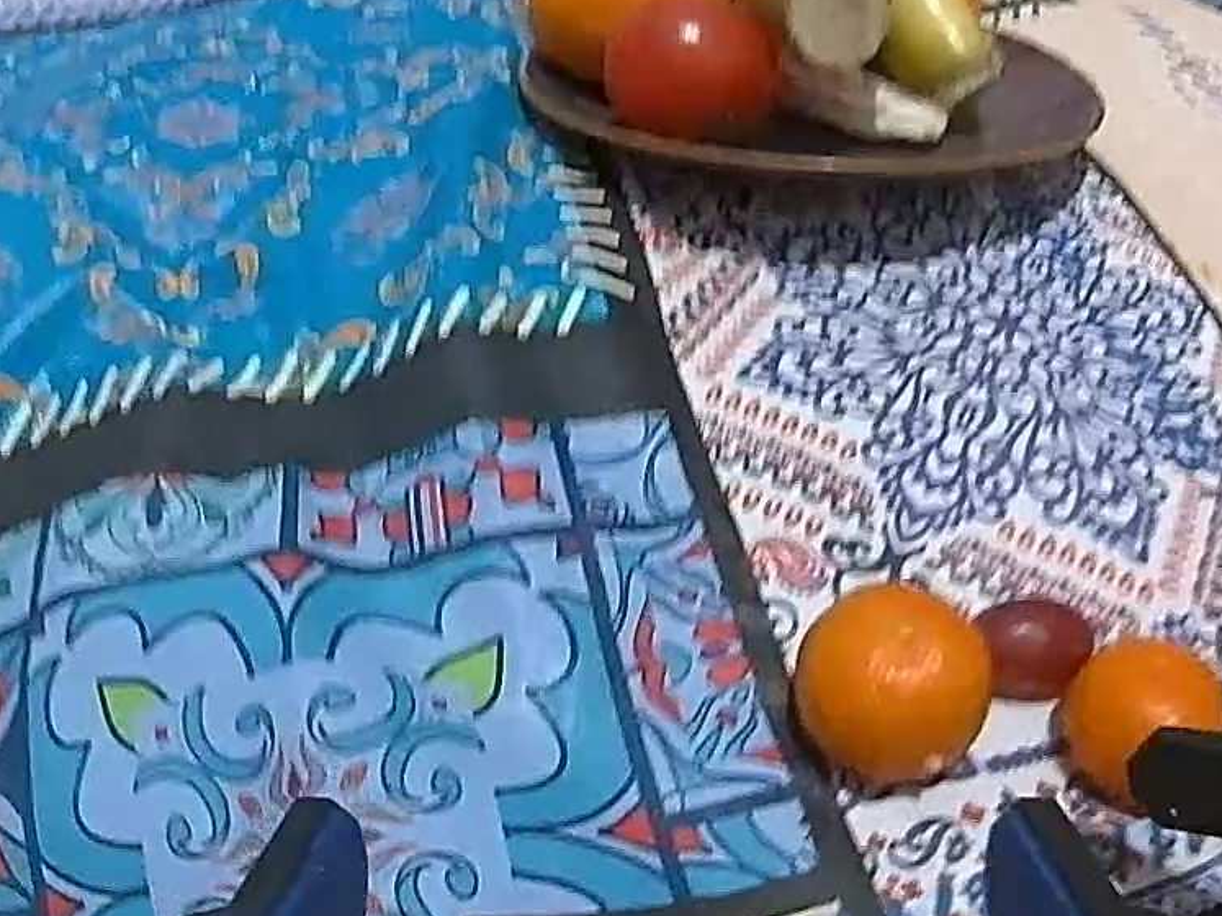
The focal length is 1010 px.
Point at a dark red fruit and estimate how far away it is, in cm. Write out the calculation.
Position in the image: (1036, 648)
Endpoints: (1025, 597), (1054, 698)
Size in pixels = √((1054 − 1025)² + (698 − 597)²) = 105 px
Physical size ≈ 2.2 cm
Depth = focal length × physical size / size in pixels = 1010 × 2.2 / 105 = 21.2 cm
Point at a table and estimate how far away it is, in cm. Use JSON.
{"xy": [218, 180], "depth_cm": 26.6}
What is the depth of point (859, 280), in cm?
26.8
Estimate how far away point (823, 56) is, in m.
0.25
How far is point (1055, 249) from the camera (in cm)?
27.8
